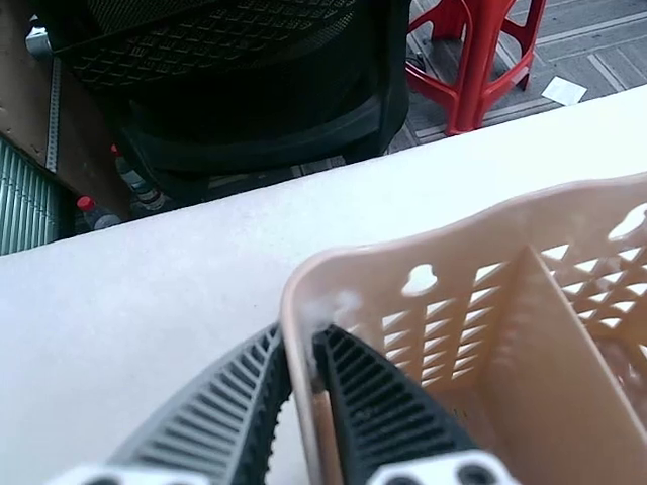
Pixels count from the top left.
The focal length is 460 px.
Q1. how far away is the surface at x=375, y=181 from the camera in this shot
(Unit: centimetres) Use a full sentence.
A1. The distance from the camera to the surface at x=375, y=181 is 32.2 centimetres.

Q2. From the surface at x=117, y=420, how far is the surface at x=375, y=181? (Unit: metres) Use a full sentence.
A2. distance from the surface at x=117, y=420 to the surface at x=375, y=181 is roughly 0.221 metres

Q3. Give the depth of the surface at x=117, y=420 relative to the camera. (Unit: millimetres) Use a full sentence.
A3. The distance from the camera to the surface at x=117, y=420 is 269 millimetres.

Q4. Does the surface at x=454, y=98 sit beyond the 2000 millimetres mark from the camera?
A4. no

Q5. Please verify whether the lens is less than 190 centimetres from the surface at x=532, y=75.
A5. yes

